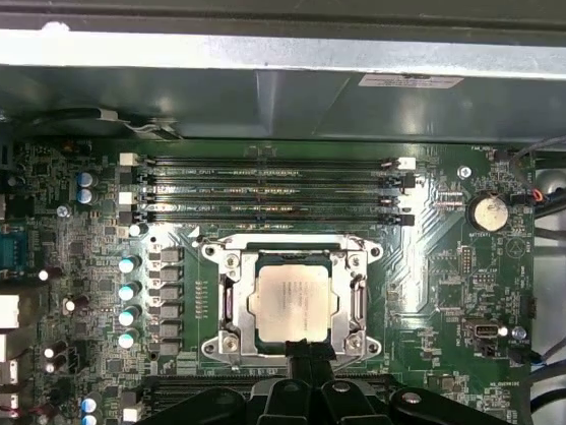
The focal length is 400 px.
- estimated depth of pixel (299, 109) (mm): 165
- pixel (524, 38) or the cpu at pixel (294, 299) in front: pixel (524, 38)
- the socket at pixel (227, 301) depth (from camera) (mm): 229
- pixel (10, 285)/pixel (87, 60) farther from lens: pixel (10, 285)
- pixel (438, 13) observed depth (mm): 80
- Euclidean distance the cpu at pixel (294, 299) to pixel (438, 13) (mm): 173
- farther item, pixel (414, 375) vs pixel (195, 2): pixel (414, 375)
